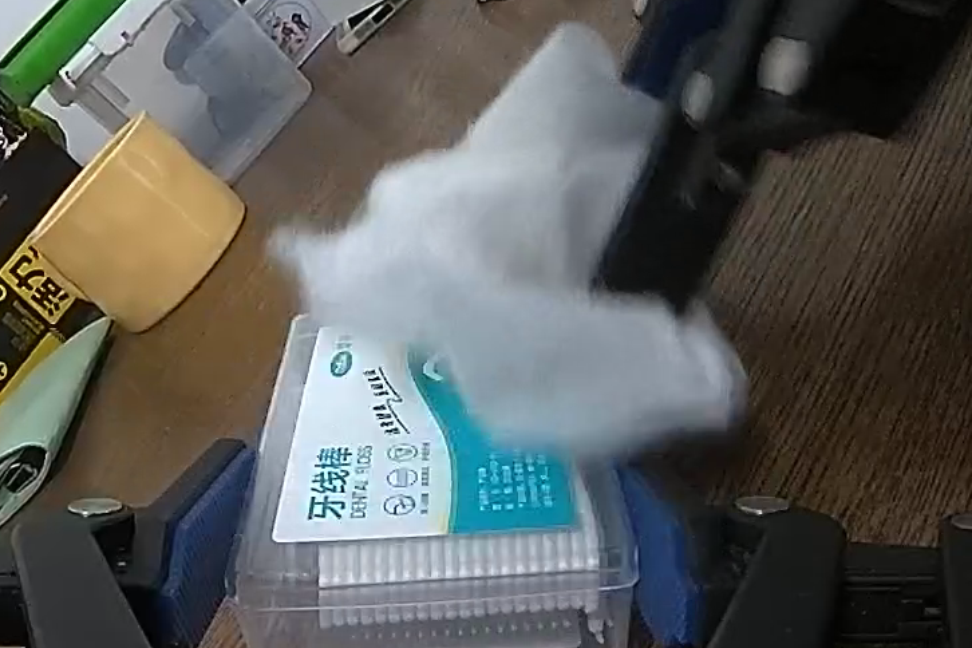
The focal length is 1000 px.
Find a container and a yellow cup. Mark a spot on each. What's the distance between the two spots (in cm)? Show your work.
Container: pixel (402, 546), depth ≈ 12.7 cm
Yellow cup: pixel (149, 220), depth ≈ 48.6 cm
Gap across the image ≈ 14.3 cm
Depth gap = 48.6 - 12.7 = 35.9 cm
Total distance = √(gap across the image² + depth gap²) = √(14.3² + 35.9²) = 38.6 cm
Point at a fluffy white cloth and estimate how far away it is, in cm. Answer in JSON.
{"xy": [469, 256], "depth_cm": 14.6}
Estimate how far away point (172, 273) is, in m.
0.492
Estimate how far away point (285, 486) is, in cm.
14.0
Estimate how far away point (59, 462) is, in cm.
45.5
